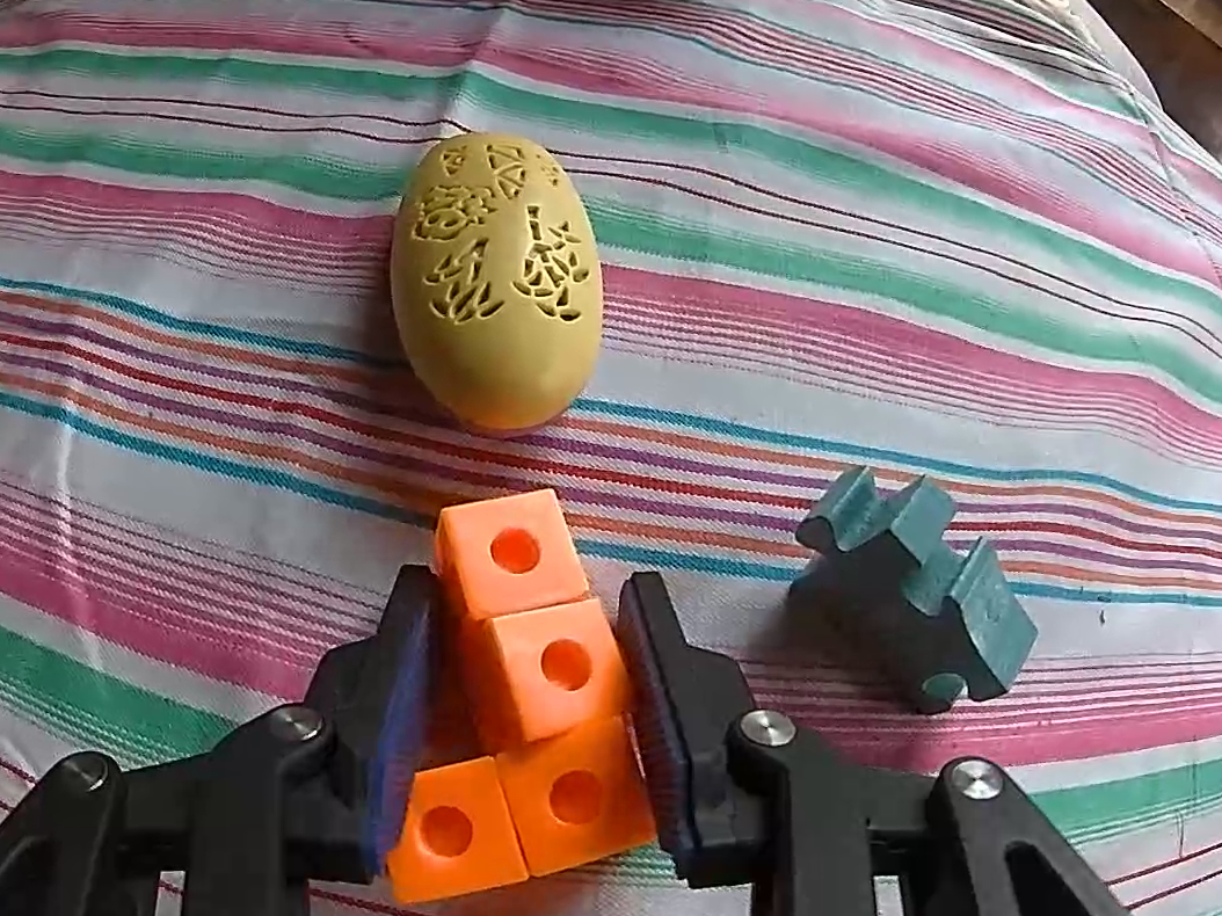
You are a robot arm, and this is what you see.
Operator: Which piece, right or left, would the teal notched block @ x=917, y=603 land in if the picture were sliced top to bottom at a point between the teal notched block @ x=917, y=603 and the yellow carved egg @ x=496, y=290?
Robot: right
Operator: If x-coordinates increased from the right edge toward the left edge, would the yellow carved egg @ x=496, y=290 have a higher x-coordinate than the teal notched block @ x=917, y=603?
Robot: yes
